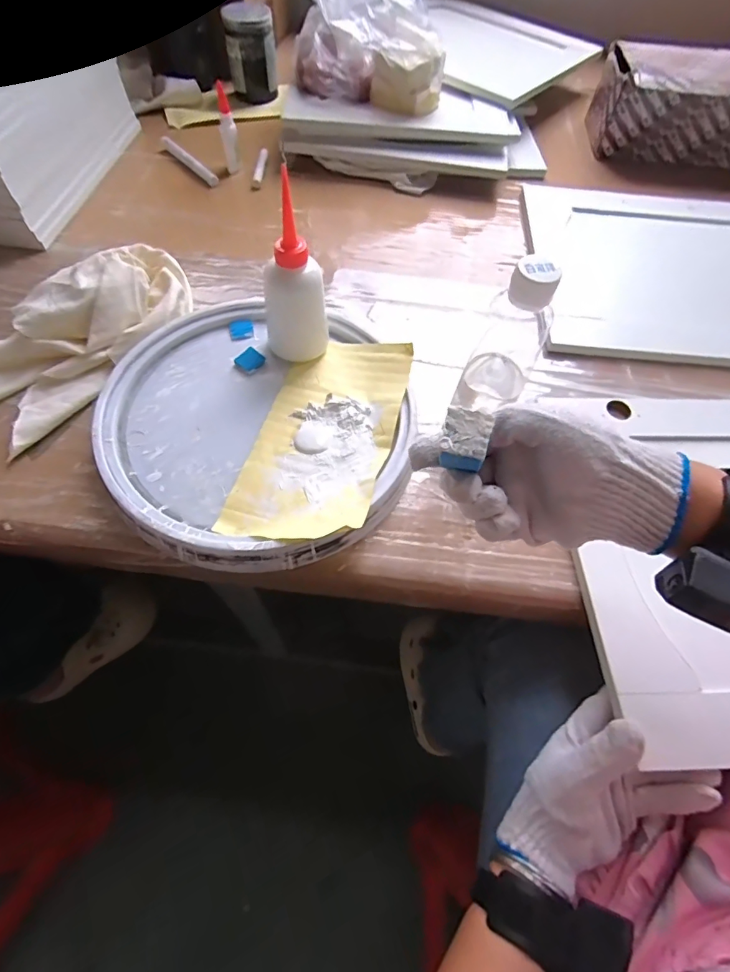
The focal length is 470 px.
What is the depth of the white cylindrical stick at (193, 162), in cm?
69.9
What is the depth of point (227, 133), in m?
0.655
